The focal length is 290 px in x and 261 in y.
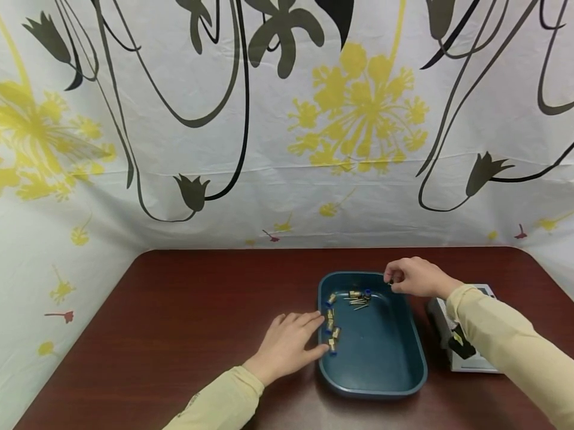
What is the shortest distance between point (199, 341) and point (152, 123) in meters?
0.46

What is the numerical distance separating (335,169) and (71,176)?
20.10 inches

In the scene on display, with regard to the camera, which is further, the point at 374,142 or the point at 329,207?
the point at 329,207

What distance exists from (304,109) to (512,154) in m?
0.40

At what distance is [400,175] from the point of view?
1.835 feet

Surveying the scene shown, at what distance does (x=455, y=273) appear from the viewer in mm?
677

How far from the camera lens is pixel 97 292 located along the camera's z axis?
2.069 ft

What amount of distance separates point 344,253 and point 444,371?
351 mm

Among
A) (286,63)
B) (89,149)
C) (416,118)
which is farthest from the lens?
(89,149)

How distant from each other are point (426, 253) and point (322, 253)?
280 millimetres

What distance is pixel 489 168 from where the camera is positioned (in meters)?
0.57

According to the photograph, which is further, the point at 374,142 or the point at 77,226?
the point at 77,226

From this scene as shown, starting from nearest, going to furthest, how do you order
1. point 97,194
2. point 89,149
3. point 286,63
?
point 286,63 → point 89,149 → point 97,194

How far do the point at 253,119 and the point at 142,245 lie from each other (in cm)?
49.2

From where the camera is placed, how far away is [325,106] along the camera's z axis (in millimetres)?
472

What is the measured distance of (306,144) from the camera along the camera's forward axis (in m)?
0.52

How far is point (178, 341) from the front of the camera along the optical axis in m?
0.57

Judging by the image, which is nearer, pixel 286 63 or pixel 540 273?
pixel 286 63

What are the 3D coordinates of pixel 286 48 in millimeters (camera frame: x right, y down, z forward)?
(-1, -273, 420)

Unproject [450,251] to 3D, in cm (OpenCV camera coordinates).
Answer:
(43.3, 10.7, 74.1)

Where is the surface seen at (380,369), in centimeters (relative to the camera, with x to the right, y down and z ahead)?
(15.9, 29.0, 47.8)

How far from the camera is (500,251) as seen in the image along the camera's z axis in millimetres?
698

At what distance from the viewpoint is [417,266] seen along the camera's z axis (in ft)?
1.48
